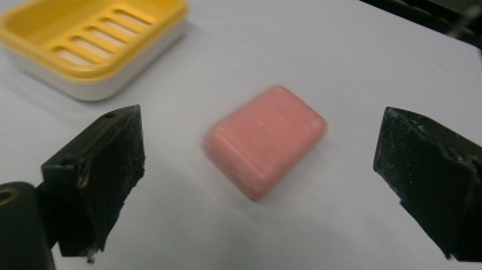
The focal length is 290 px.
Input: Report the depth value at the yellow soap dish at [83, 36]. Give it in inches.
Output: Depth: 9 inches.
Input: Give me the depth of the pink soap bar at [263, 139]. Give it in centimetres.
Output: Close to 19 centimetres.
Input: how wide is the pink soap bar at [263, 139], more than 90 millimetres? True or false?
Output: false
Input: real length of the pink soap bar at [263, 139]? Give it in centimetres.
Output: It comes to about 8 centimetres.
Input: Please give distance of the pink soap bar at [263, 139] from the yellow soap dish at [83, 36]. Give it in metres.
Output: Straight line: 0.17 metres.
